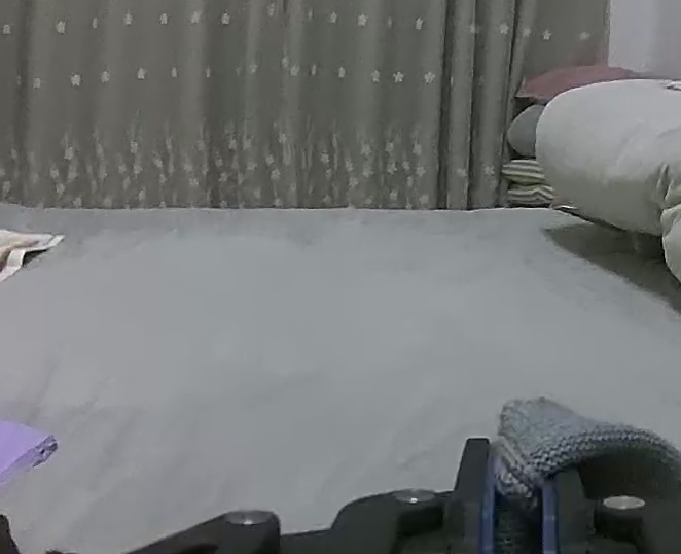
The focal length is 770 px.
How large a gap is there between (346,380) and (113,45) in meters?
2.00

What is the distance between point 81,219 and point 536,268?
0.93 metres

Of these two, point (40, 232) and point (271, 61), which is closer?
point (40, 232)

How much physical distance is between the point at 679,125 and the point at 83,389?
2.902 ft

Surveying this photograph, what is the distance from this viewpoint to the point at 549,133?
135.9 cm

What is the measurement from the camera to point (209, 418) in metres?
0.73

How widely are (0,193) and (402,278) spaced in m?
1.90

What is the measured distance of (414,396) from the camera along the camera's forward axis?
0.78 m

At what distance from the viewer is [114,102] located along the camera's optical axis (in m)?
2.48

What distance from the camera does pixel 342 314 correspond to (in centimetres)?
101.7

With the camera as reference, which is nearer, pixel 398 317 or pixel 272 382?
pixel 272 382

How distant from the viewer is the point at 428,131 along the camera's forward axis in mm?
2581

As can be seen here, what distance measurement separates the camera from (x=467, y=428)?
0.71 m

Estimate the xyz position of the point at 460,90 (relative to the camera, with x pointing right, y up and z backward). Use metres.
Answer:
(0.395, 0.637, -2.546)

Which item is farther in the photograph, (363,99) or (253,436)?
(363,99)

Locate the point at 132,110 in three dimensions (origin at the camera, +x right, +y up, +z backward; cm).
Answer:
(-72.1, 54.8, -249.6)

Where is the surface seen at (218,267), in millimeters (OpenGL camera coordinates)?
(-197, 15, -1227)

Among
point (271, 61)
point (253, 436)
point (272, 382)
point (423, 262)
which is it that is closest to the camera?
point (253, 436)

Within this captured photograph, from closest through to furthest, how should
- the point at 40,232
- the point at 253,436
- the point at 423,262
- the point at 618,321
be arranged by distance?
the point at 253,436 → the point at 618,321 → the point at 423,262 → the point at 40,232

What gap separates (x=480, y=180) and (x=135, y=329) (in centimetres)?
188.2

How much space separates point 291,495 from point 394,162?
210.3 cm

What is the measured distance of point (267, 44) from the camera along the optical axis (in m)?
2.46

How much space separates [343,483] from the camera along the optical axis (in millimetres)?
618
